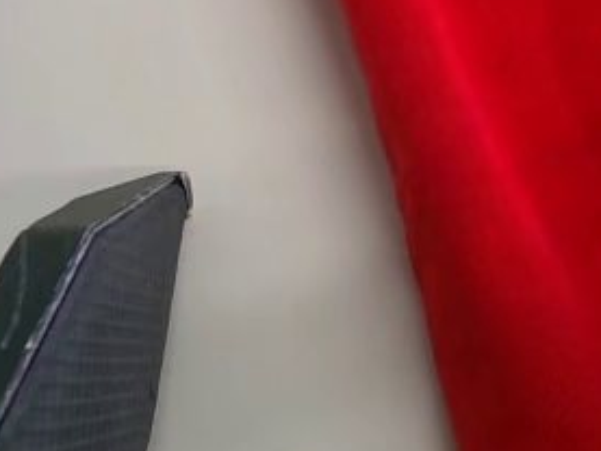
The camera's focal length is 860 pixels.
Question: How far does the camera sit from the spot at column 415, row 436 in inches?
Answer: 3.9 in

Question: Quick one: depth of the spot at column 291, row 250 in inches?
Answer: 4.2 in

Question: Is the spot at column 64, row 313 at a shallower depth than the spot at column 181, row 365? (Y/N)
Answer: Y

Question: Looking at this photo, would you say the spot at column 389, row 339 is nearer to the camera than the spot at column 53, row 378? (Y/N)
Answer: N

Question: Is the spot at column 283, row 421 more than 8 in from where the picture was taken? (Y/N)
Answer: N

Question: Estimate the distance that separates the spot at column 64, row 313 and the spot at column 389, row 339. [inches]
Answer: 1.8 in

